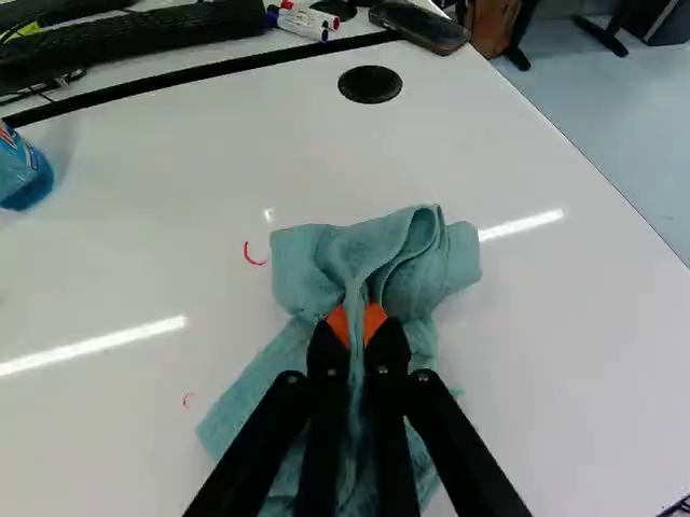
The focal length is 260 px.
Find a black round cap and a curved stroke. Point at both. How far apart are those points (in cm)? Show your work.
Black round cap: at (369, 84), depth ≈ 35.9 cm
Curved stroke: at (250, 260), depth ≈ 24.2 cm
Offset in the image plane ≈ 27.7 cm
Depth offset = 35.9 − 24.2 = 11.7 cm
Straight-line distance = √(offset in the image plane² + depth offset²) = √(27.7² + 11.7²) = 30.1 cm
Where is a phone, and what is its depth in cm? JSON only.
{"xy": [418, 26], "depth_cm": 40.4}
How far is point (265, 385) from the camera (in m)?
0.18
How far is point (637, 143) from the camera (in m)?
1.43
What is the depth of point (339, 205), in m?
0.27
